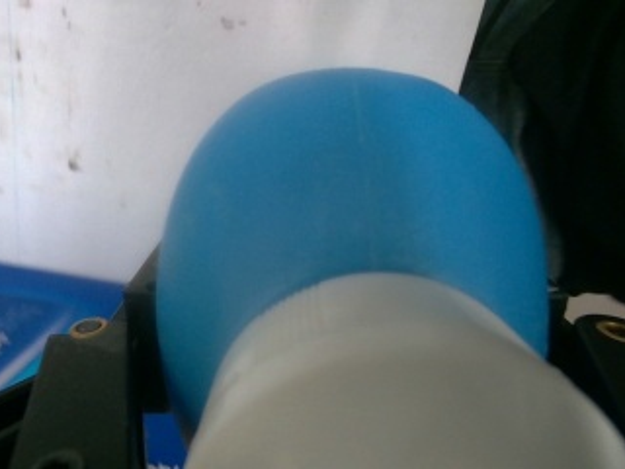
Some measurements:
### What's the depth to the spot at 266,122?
8.8 centimeters.

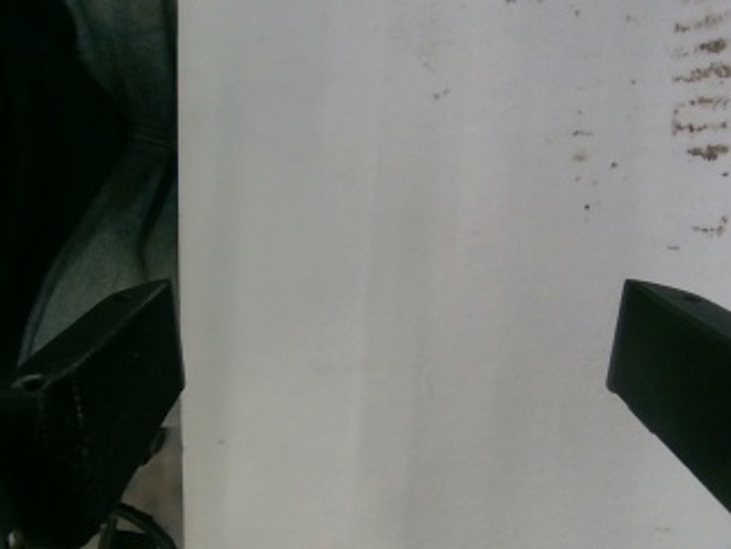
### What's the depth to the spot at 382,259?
22.8 centimeters.

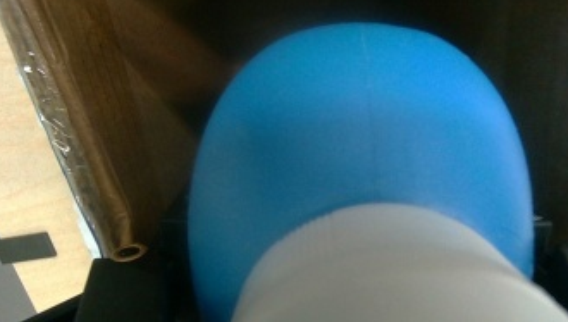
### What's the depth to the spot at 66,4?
6.9 centimeters.

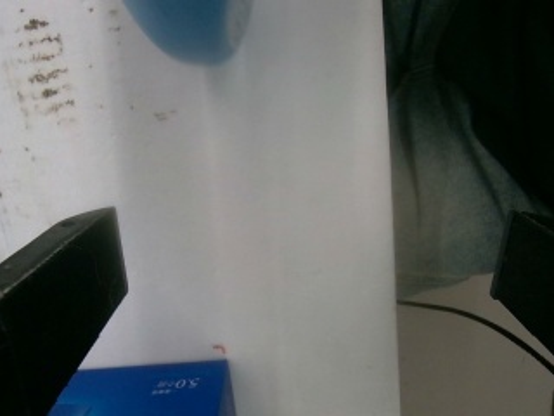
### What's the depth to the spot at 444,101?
38.0 centimeters.

